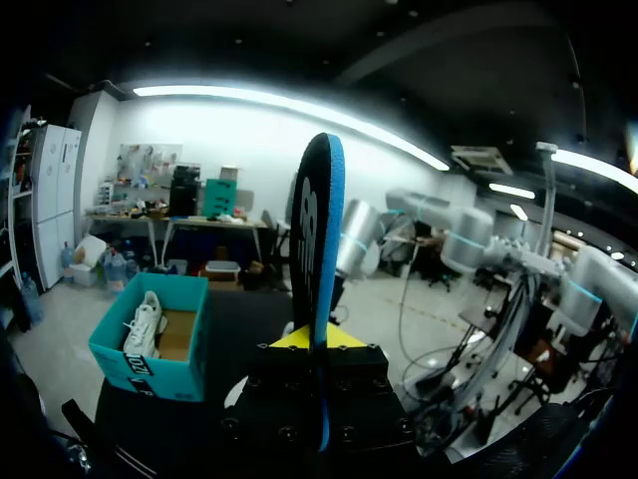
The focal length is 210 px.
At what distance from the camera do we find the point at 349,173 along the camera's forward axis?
339.4 centimetres

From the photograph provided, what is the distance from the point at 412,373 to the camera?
1442 mm

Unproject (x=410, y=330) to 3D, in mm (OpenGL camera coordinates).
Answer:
(1035, -986, -2122)

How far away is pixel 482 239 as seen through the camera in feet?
1.450

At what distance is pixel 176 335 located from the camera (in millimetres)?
519

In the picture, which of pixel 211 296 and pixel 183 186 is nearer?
pixel 211 296

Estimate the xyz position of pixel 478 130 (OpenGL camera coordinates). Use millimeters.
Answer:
(2723, 1962, -2434)

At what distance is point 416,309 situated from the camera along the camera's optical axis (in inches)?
103.73

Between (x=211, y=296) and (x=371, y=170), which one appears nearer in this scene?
(x=211, y=296)

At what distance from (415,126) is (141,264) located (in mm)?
4969

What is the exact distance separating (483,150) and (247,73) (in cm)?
367.0

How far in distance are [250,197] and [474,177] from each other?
4919mm

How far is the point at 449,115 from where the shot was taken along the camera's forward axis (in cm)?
261.4

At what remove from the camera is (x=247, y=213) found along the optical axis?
9.765ft

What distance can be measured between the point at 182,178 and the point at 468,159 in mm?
4696

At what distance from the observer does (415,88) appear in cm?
229.5

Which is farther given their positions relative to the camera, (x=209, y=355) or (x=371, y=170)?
(x=371, y=170)
